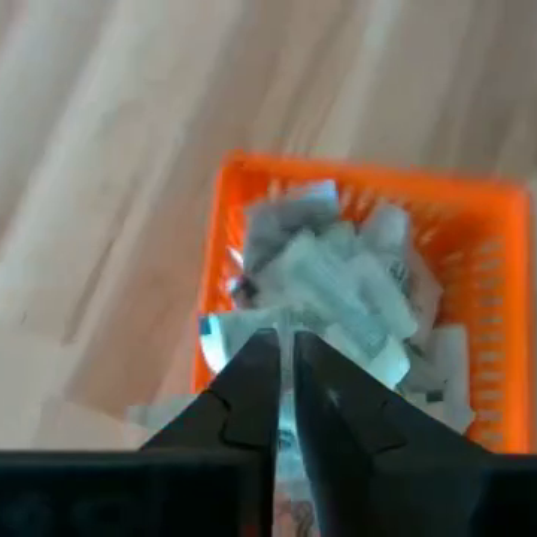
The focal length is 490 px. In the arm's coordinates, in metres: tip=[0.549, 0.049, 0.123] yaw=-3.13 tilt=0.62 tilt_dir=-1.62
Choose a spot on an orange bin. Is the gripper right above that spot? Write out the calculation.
Orange bin: at (470, 214)
Where the gripper would land: (259, 383)
Offset right in the image ≈ 0.081 m
Offset up in the image ≈ 0.062 m
Image right, in the arm's axes = (cos(yaw), sin(yaw)) = (cos(-3.13), sin(-3.13)) = (-1.000, -0.012)
Image up, in the arm's axes = (-sin(yaw), cos(yaw)) = (0.012, -1.000)
Move = offset right × image right + offset up × image up = 0.081 × (-1.000, -0.012) + 0.062 × (0.012, -1.000) = (-0.080, -0.063) m
New position = tip + move = (0.549, 0.049) + (-0.080, -0.063) = (0.469, -0.014) m
Length of the move = √((-0.080)² + (-0.063)²) = 0.102 m
Lined up (within 0.02 m)? 0.102 ≥ 0.02, so no
